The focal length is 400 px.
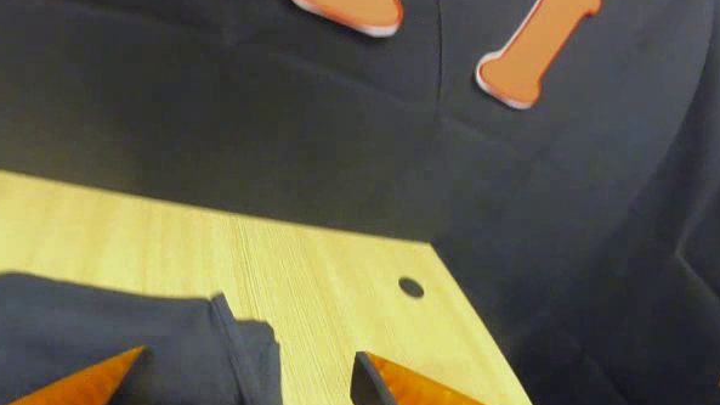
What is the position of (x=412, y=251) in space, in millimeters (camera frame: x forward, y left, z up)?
(698, -97, -98)

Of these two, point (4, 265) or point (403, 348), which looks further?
point (403, 348)

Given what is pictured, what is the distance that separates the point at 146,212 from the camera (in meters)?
0.464

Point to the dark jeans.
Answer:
(198, 383)

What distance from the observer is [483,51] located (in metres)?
0.455

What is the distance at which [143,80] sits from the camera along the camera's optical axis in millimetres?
361

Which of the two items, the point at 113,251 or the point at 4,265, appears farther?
the point at 113,251

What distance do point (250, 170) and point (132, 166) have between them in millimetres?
161

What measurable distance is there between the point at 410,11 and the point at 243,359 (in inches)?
17.84

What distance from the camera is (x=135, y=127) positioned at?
402 mm

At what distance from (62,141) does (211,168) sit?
211mm

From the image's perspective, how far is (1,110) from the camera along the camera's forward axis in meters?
0.325

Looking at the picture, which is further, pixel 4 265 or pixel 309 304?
pixel 309 304

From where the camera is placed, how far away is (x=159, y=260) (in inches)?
16.07

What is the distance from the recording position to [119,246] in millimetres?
394

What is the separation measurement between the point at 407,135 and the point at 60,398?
20.05 inches

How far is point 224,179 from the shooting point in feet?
1.636

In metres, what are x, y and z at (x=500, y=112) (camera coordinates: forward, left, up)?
(0.547, -0.218, 0.148)
